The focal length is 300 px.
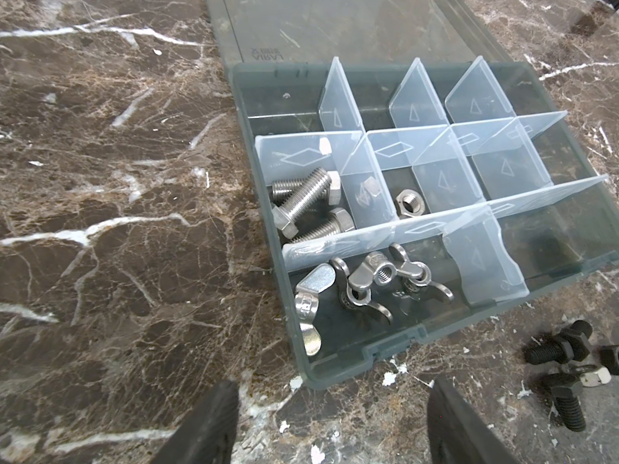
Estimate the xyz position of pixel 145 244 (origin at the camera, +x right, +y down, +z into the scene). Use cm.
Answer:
(-10.5, 0.7, 20.3)

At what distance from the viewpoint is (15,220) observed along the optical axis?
194 mm

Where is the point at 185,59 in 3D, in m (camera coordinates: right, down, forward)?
(-0.104, -0.137, 0.260)

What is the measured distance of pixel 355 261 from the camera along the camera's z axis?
22.6 cm

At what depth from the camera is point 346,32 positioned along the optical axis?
0.317 metres

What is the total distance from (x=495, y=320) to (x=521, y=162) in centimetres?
12.6

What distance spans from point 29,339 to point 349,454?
190 millimetres

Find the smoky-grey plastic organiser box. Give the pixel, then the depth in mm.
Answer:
[567,237], 280 mm

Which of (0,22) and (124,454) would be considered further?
(0,22)

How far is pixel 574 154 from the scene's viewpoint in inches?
10.40

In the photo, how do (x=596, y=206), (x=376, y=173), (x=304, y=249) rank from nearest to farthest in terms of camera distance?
(x=304, y=249)
(x=376, y=173)
(x=596, y=206)

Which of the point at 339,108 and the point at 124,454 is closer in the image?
the point at 124,454

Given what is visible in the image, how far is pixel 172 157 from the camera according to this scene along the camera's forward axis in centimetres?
22.8

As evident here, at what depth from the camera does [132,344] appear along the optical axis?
0.183 m

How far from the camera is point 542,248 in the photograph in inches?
10.74

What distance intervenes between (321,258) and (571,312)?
0.241m

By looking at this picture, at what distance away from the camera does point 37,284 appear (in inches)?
7.26

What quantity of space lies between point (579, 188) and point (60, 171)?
1.320 feet
